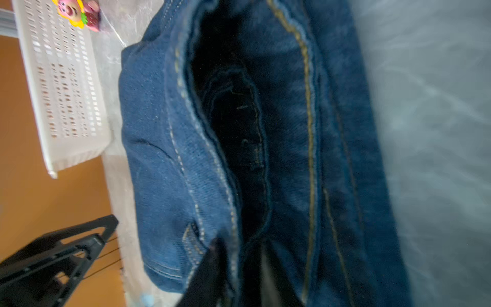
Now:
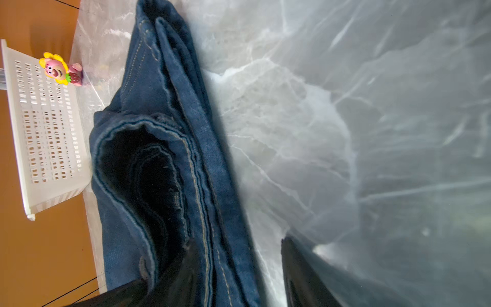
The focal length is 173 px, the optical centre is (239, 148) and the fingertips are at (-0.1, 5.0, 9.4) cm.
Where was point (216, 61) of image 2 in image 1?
out of view
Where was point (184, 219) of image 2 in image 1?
[268, 181]
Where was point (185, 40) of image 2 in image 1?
out of view
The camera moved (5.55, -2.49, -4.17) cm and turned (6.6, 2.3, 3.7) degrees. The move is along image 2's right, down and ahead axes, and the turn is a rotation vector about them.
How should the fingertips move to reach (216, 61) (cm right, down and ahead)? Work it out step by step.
Same point in image 1: out of view, so can't triangulate
Depth by eye ≈ 11.8 cm
Right of the camera ≈ -1.6 cm
Down from the camera ≈ -5.5 cm
Offset = (right, down, depth) - fingertips = (-1.6, -5.5, 11.8) - (-0.1, 5.0, 9.4) = (-1.5, -10.5, 2.4) cm
Between the fingers? no
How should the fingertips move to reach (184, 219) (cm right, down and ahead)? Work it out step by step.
Same point in image 1: (268, 181)
Lens distortion: small
Corrected for the turn = (268, 181) rotated by (-6.6, -2.3, -3.7) degrees = (264, 200)
Disparity in x = 264 - 184 = 80 px
Pixels from centre = 264 - 239 = 25 px
Depth = (focal length × move right - pixels from centre × move ahead) / disparity = (173 × 5.55 - 25 × (-4.17)) / 80 = (960.15 - (-104.25)) / 80 = 1064.4 / 80 = 13.3 cm
Right of the camera ≈ -4.2 cm
Down from the camera ≈ 5.1 cm
Offset = (right, down, depth) - fingertips = (-4.2, 5.1, 13.3) - (-0.1, 5.0, 9.4) = (-4.1, 0.1, 3.9) cm
Between the fingers? no
